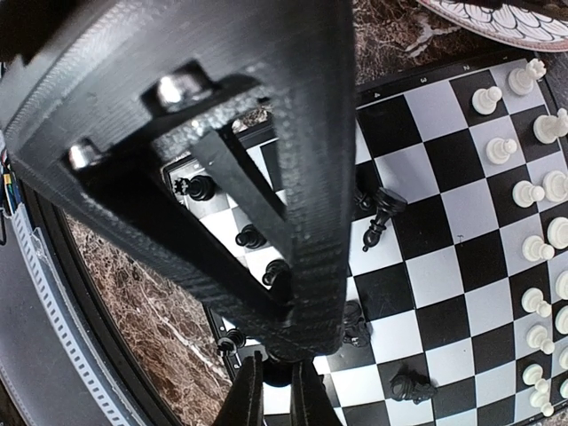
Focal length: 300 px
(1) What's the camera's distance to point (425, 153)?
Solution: approx. 161 millimetres
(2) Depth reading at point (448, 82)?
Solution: approx. 153 millimetres
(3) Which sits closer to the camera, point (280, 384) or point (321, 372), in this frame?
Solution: point (280, 384)
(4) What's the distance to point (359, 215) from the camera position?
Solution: approx. 174 millimetres
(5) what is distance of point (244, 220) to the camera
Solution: approx. 197 millimetres
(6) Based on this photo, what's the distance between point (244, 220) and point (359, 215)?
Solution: approx. 73 millimetres
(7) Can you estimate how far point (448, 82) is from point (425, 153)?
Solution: approx. 49 millimetres
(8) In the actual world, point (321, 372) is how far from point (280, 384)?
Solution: approx. 132 millimetres
